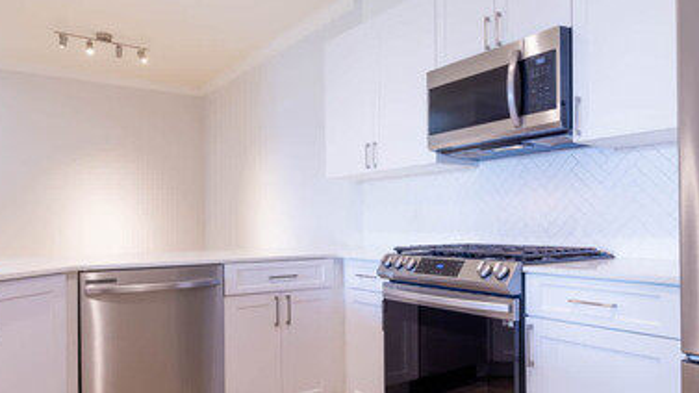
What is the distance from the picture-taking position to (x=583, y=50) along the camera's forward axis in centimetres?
208

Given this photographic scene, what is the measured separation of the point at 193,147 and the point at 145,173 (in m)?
0.59

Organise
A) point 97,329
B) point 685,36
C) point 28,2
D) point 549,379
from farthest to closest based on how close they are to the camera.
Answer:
1. point 28,2
2. point 97,329
3. point 549,379
4. point 685,36

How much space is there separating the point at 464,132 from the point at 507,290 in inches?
31.9

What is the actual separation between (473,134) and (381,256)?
763 millimetres

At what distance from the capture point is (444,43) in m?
2.67

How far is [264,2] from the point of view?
12.5 feet

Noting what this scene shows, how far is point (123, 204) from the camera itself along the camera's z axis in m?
5.46

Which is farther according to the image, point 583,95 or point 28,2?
point 28,2

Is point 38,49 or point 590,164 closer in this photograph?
point 590,164

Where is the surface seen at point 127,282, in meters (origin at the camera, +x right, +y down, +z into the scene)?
(-0.99, 0.39, 2.38)

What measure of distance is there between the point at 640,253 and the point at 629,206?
0.19 meters

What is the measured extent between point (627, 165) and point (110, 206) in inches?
187

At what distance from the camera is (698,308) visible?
1.26 metres

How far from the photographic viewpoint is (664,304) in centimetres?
156

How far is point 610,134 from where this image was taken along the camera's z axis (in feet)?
6.51

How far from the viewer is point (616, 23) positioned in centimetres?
198

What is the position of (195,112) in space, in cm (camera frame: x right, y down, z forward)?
(-167, -90, 594)

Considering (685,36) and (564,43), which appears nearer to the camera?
(685,36)

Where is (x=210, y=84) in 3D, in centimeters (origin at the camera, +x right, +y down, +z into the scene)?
(-145, -115, 576)

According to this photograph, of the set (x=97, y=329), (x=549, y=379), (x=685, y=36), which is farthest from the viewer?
(x=97, y=329)

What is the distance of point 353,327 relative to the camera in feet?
9.57

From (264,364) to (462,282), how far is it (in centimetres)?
123
